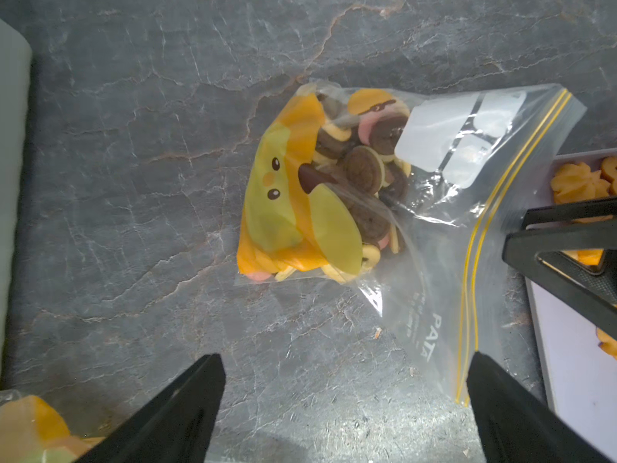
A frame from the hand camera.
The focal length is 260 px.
Would a ruler show the cookie at x=364, y=169 as wider than 3.8 cm?
A: No
B: Yes
Answer: A
Estimate how far from the lens the cookie at x=364, y=169 is.
A: 8.1 cm
B: 15.7 cm
Answer: B
